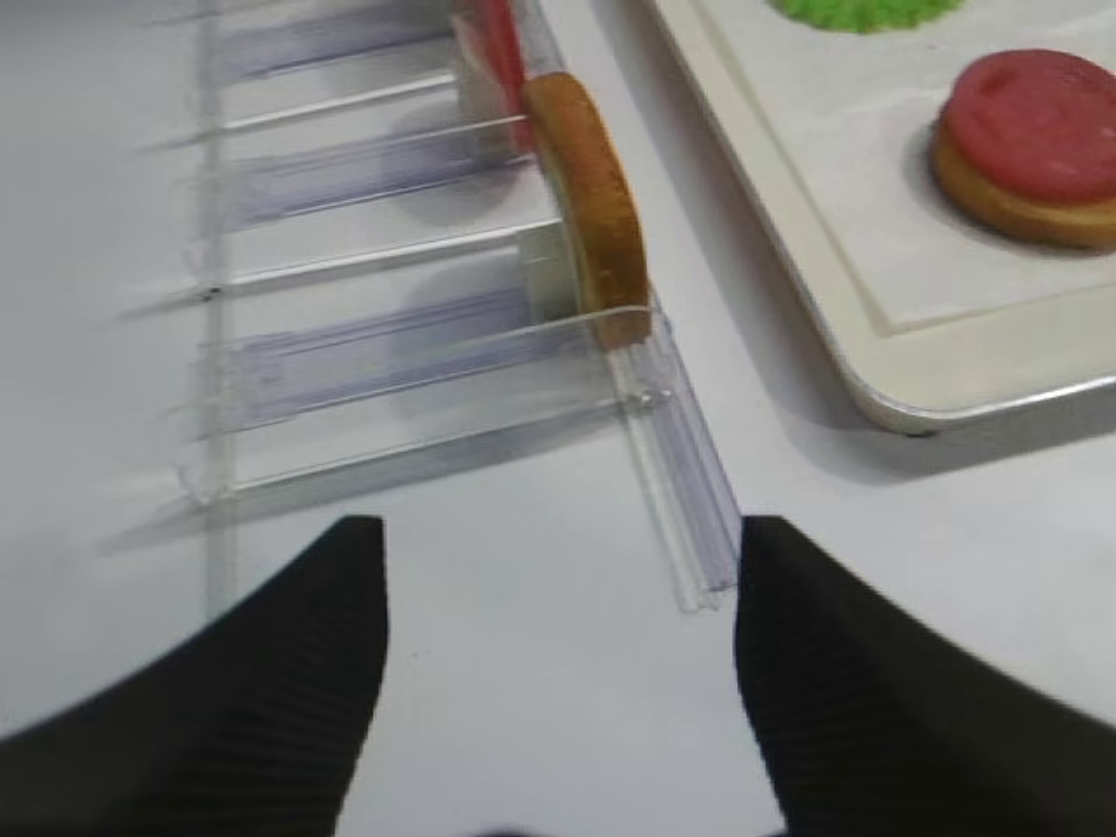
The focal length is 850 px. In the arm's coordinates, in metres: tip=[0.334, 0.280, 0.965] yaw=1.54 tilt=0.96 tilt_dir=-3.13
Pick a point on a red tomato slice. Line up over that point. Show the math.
Red tomato slice: at (1029, 117)
Going straight down, the gripper lands at: (597, 769)
Offset right in the image ≈ 0.190 m
Offset up in the image ≈ 0.244 m
Image right, in the arm's axes = (cos(yaw), sin(yaw)) = (cos(1.54), sin(1.54)) = (0.031, 1.000)
Image up, in the arm's axes = (-sin(yaw), cos(yaw)) = (-1.000, 0.031)
Move = offset right × image right + offset up × image up = 0.190 × (0.031, 1.000) + 0.244 × (-1.000, 0.031) = (-0.238, 0.198) m
New position = tip + move = (0.334, 0.280) + (-0.238, 0.198) = (0.096, 0.478) m
Length of the move = √((-0.238)² + 0.198²) = 0.310 m
Lined up to begin with (within 0.02 m)? 0.310 ≥ 0.02, so no
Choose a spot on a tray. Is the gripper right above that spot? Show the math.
Tray: at (944, 374)
Going straight down, the gripper lands at: (597, 769)
Offset right in the image ≈ 0.134 m
Offset up in the image ≈ 0.133 m
Image right, in the arm's axes = (cos(yaw), sin(yaw)) = (cos(1.54), sin(1.54)) = (0.031, 1.000)
Image up, in the arm's axes = (-sin(yaw), cos(yaw)) = (-1.000, 0.031)
Move = offset right × image right + offset up × image up = 0.134 × (0.031, 1.000) + 0.133 × (-1.000, 0.031) = (-0.129, 0.138) m
New position = tip + move = (0.334, 0.280) + (-0.129, 0.138) = (0.205, 0.418) m
Length of the move = √((-0.129)² + 0.138²) = 0.189 m
Lined up (within 0.02 m)? 0.189 ≥ 0.02, so no
